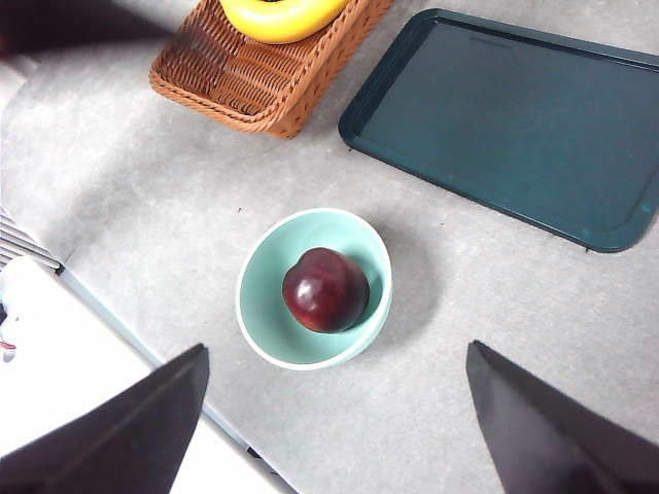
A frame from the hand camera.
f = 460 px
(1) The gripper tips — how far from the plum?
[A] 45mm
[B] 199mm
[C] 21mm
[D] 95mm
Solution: B
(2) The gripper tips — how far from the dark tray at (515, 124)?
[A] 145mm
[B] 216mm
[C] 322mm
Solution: C
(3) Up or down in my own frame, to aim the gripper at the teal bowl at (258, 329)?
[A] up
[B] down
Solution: B
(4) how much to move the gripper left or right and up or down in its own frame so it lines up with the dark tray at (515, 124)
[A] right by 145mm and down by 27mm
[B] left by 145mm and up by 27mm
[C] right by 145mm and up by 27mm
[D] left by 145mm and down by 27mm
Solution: C
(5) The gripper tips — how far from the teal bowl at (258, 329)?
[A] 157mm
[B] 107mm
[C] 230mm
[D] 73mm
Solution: C
